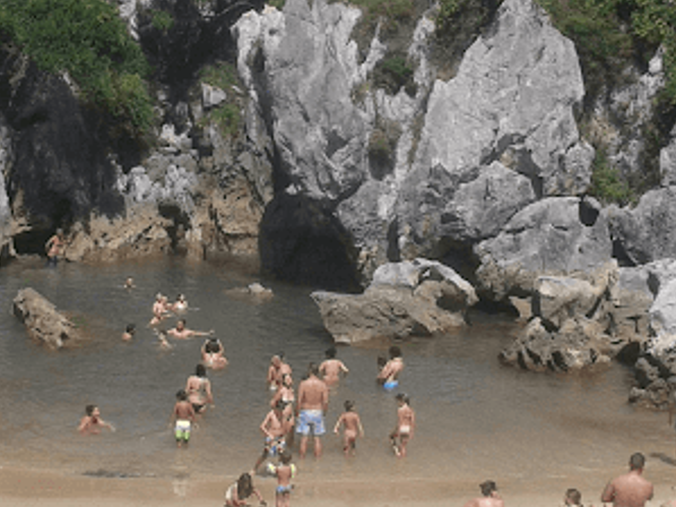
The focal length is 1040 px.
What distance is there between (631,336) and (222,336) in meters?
9.39

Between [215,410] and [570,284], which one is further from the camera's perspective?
[570,284]

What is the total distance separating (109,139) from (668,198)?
1922 centimetres

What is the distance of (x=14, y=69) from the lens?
33.9 meters

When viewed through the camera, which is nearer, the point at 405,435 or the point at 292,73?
the point at 405,435

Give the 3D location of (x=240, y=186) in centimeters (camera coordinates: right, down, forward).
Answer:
(-367, -251, 3911)

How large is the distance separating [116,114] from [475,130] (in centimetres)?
1327

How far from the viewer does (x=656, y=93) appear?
29.6 metres

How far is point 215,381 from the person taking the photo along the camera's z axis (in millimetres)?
20445

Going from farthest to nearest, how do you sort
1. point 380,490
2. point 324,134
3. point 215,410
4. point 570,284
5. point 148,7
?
1. point 148,7
2. point 324,134
3. point 570,284
4. point 215,410
5. point 380,490

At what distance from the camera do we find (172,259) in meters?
38.1

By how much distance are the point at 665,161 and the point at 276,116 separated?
11.1m

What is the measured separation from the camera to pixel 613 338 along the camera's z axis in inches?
977

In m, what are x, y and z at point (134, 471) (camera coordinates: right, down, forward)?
(-3.01, 3.24, 15.19)

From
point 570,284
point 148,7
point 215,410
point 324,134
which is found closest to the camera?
point 215,410

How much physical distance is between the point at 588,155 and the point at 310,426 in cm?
1619

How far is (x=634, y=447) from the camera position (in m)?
17.9

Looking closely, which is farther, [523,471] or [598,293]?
[598,293]

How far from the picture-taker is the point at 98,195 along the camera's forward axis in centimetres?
3686

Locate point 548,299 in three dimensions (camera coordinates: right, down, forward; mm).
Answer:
(5017, 1126, 25949)

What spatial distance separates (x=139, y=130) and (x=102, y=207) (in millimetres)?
3123

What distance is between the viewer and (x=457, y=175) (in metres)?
29.4

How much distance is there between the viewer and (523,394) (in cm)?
2087
